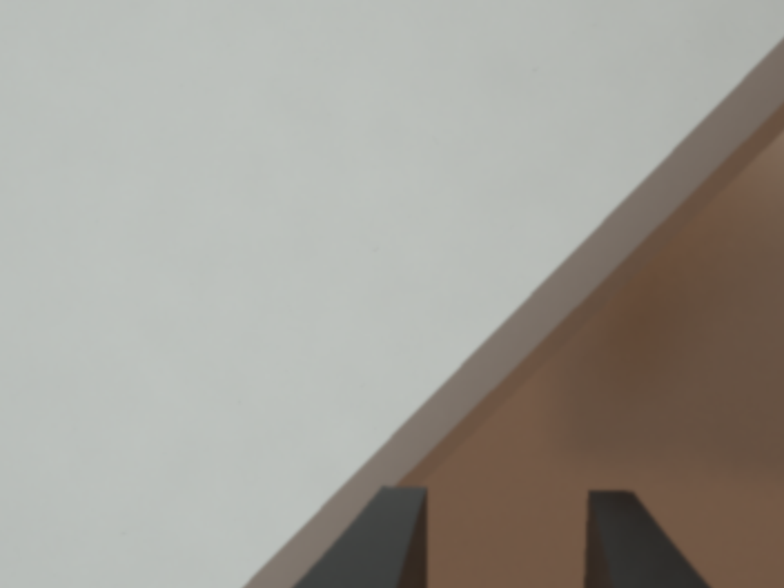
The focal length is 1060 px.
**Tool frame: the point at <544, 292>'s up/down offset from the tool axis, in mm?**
up: 17

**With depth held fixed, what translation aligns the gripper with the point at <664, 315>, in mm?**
right: 20 / up: 21

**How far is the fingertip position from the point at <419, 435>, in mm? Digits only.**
46

